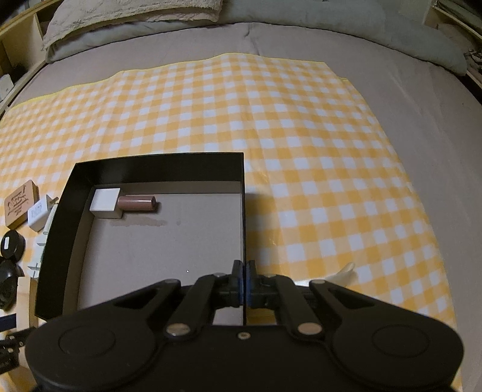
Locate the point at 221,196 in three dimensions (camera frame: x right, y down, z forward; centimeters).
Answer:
(-2.7, -1.4, 25.0)

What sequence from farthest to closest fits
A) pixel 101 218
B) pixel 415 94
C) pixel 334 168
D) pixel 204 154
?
pixel 415 94
pixel 334 168
pixel 101 218
pixel 204 154

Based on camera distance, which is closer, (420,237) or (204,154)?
(204,154)

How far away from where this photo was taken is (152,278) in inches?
8.10

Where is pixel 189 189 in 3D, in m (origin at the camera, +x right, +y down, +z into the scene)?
(-0.062, -0.022, 0.248)

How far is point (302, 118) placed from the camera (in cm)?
32.5

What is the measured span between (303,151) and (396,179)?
0.154 m

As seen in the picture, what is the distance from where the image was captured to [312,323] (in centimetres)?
6.3

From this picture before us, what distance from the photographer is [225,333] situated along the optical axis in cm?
5.9

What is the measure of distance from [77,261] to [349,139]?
1.335ft

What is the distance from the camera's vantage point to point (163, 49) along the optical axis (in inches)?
18.62

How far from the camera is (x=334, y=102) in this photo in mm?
358

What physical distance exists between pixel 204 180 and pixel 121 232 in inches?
4.49

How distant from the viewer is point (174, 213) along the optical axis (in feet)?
0.788

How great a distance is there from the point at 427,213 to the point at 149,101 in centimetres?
49.7

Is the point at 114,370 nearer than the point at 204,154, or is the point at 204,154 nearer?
the point at 114,370

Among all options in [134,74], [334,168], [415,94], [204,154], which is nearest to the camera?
[204,154]

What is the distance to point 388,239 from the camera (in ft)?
0.771

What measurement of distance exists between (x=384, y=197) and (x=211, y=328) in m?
0.290

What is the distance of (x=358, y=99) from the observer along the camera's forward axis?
14.77 inches

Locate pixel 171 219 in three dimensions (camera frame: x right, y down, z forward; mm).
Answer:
(-80, 12, 237)

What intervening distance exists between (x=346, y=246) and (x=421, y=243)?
0.416ft

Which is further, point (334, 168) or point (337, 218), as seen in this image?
point (334, 168)
